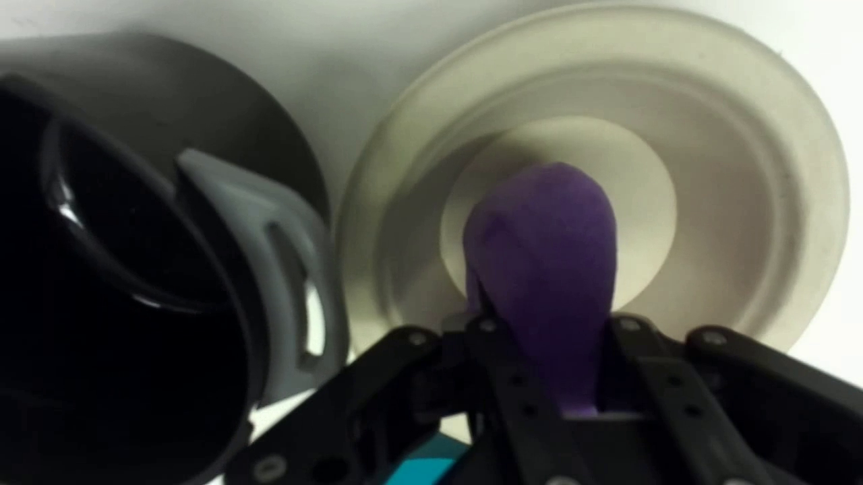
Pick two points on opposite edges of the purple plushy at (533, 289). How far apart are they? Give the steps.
Real span: about 4.4 cm
Endpoints: (466, 289), (614, 289)
Span in pixels = 614 - 466 = 148 px
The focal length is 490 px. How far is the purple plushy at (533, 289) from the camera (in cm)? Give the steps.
Depth = focal length * real span / span in pixels = 490 * 4.4 / 148 = 14.6 cm
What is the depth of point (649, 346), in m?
0.119
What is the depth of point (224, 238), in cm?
9.7
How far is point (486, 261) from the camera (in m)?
0.145
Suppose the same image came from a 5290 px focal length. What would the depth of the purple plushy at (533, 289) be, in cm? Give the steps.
Depth = focal length * real span / span in pixels = 5290 * 4.4 / 148 = 157.3 cm
